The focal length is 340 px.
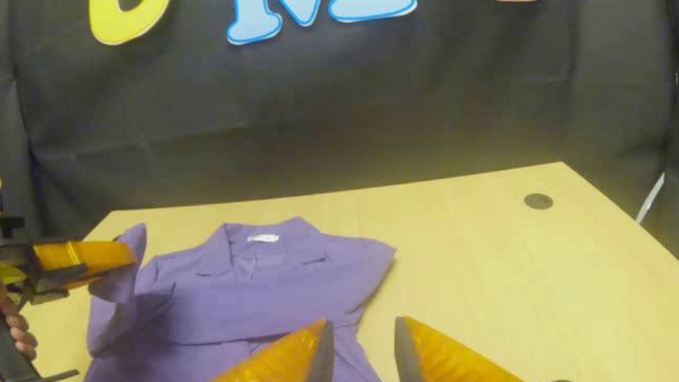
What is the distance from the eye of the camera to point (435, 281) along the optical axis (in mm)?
397

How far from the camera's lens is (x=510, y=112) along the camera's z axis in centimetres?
56.3

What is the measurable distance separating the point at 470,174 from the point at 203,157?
0.557 metres

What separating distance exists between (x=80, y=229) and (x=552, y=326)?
3.693 feet

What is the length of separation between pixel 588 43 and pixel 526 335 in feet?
1.980

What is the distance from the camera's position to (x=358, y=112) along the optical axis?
585 mm

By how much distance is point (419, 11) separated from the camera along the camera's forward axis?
1.560ft

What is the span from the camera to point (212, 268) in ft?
1.546

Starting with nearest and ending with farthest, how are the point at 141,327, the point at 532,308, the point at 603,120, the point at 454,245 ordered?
1. the point at 532,308
2. the point at 141,327
3. the point at 454,245
4. the point at 603,120

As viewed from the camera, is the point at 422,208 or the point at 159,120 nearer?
the point at 422,208

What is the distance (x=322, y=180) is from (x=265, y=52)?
11.96 inches

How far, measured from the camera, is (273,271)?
45.1cm

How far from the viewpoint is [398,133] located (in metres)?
0.600

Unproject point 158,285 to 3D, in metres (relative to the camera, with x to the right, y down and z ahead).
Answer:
(-0.282, 0.170, 0.445)

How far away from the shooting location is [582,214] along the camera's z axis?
43.5 cm

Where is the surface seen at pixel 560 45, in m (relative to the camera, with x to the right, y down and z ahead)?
(0.422, -0.313, 0.476)

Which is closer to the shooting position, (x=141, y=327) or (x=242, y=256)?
(x=141, y=327)

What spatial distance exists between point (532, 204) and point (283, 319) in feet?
1.445

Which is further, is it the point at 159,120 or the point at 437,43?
the point at 159,120

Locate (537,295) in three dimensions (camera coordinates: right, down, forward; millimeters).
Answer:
(234, 147, 330)

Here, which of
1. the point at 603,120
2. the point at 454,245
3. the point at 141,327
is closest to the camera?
the point at 141,327

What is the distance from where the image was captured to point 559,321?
0.285 m

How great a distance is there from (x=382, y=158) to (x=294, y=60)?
0.267 metres
